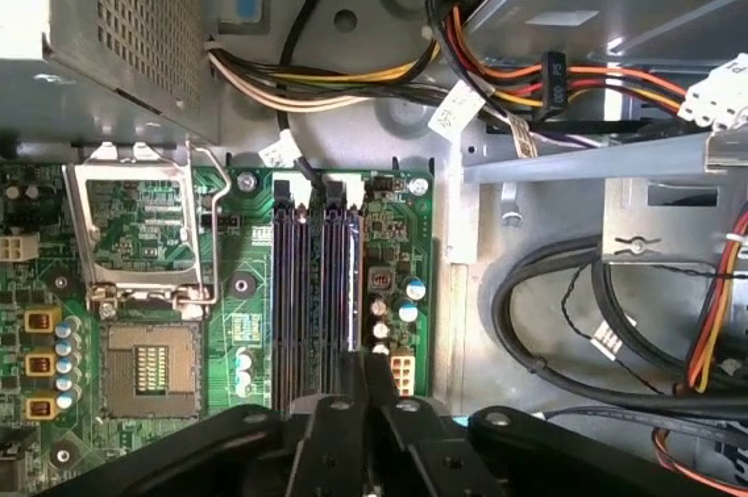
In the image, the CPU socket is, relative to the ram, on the left.
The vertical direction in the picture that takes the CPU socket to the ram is up.
